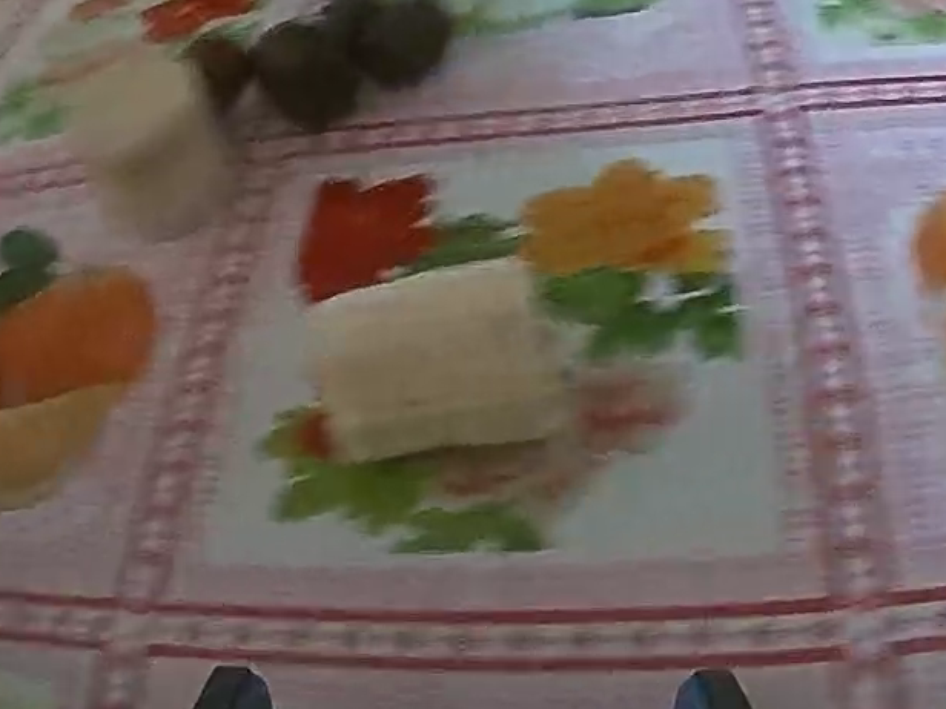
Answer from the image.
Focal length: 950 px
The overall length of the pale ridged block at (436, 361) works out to 1.6 in.
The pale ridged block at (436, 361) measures 1.2 in across.
